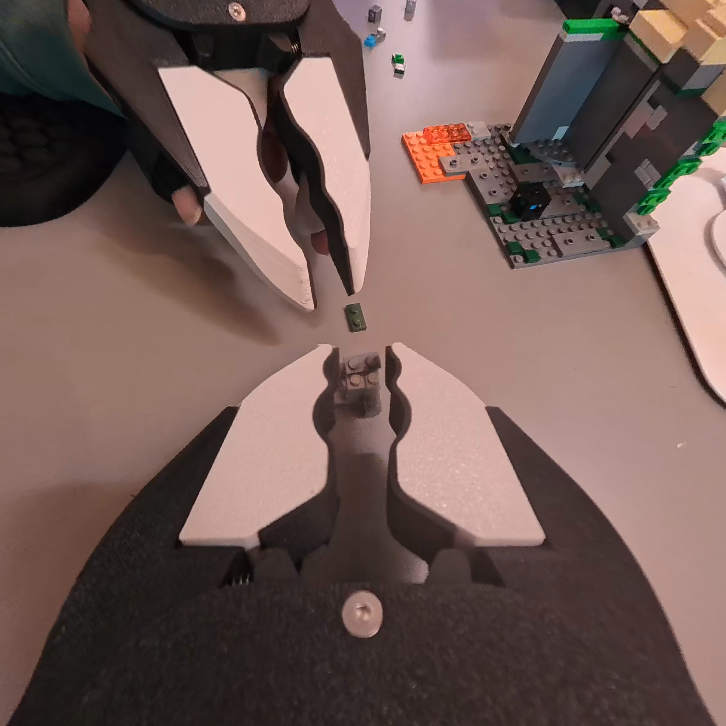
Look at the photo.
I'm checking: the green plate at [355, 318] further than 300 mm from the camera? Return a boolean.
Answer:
False
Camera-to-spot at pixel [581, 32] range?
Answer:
Around 197 mm
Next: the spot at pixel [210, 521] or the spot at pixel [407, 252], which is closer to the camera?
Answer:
The spot at pixel [210, 521]
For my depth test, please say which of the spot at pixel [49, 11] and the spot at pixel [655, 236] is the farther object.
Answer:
The spot at pixel [655, 236]
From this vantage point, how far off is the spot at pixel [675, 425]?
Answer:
Around 183 mm
